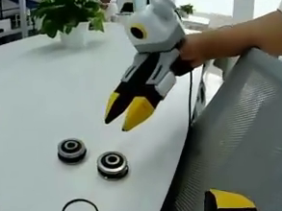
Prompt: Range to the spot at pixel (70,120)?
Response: 38 centimetres

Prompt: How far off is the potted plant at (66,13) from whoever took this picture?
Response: 80 centimetres

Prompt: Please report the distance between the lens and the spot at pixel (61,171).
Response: 26 centimetres

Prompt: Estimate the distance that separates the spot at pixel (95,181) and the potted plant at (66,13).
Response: 79 centimetres

